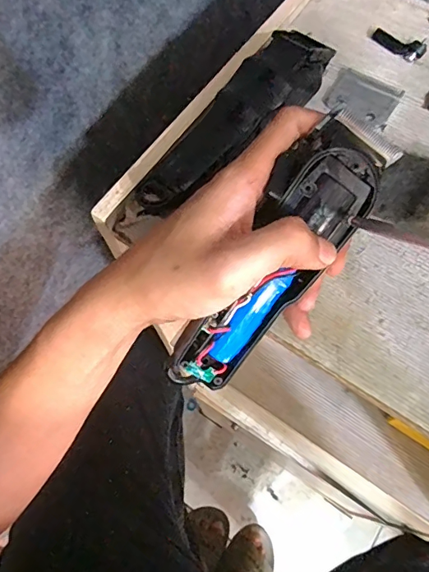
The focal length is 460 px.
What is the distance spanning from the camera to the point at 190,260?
22.2cm

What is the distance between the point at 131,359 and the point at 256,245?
495 mm

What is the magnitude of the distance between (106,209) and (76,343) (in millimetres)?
93

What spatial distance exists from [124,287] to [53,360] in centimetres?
7.0

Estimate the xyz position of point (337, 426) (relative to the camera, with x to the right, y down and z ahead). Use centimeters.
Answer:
(13.8, 15.8, 51.4)

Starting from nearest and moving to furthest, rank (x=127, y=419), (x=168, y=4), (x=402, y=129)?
(x=402, y=129) → (x=168, y=4) → (x=127, y=419)

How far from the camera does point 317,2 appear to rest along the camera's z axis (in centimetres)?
37.9

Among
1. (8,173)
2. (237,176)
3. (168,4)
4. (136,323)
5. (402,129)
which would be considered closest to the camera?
(237,176)

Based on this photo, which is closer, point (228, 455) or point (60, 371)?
point (60, 371)

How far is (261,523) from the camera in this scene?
1014 millimetres

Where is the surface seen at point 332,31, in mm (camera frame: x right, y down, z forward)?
(95, -204, 369)

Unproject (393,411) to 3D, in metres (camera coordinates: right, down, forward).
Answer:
(0.099, 0.069, 0.254)

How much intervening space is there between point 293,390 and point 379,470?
0.398ft

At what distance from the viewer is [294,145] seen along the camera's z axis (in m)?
0.243

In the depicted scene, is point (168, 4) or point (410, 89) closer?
point (410, 89)

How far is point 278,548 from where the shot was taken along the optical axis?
3.204ft

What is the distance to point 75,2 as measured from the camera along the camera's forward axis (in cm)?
37.3

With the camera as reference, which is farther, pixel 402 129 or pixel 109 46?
pixel 109 46

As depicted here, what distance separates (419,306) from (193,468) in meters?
0.927

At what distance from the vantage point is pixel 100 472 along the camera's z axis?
575 mm

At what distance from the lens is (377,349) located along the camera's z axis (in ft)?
0.882

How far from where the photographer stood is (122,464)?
609mm

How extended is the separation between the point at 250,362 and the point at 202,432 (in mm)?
647
